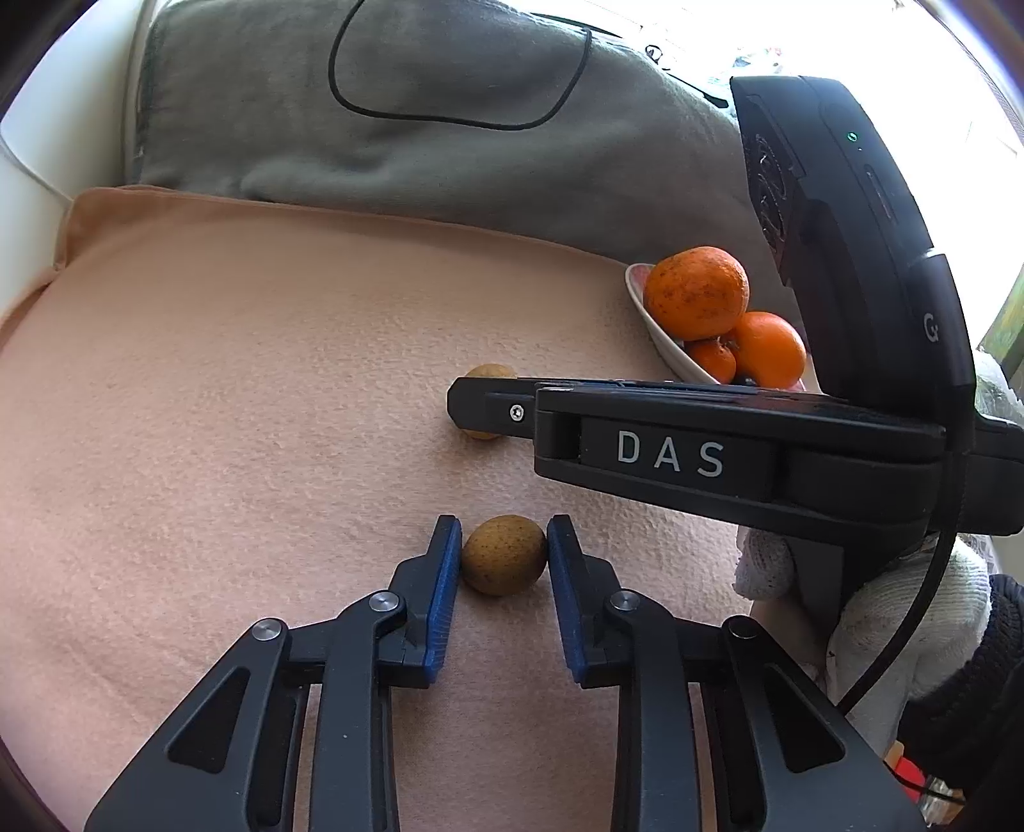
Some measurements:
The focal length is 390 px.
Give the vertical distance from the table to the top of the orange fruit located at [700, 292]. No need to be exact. ~80 mm
